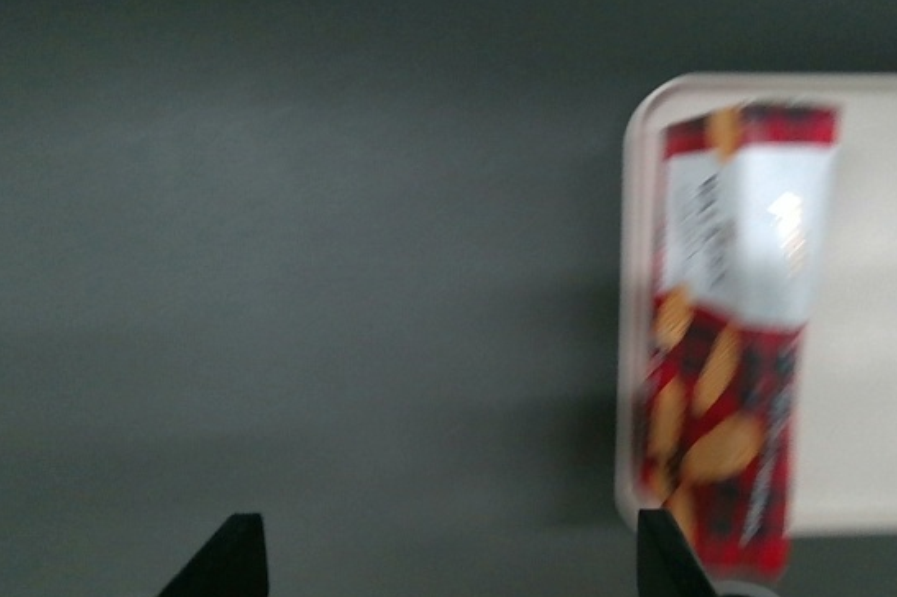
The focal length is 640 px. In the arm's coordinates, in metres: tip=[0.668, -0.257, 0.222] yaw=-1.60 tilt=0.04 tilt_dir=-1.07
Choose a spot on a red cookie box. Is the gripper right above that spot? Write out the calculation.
Red cookie box: pixel (727, 322)
Where the gripper would land: (458, 350)
Error right in the image ≈ 0.122 m
Error up in the image ≈ 0.029 m
Image right, in the arm's axes = (cos(yaw), sin(yaw)) = (cos(-1.60), sin(-1.60)) = (-0.029, -1.000)
Image up, in the arm's axes = (-sin(yaw), cos(yaw)) = (1.000, -0.029)
Move = error right · image right + error up · image up = 0.122 · (-0.029, -1.000) + 0.029 · (1.000, -0.029) = (0.025, -0.123) m
Target = tip + move = (0.668, -0.257) + (0.025, -0.123) = (0.693, -0.380) m
Length of the move = √(0.025² + (-0.123)²) = 0.126 m
Lined up (within 0.02 m)? 0.126 ≥ 0.02, so no
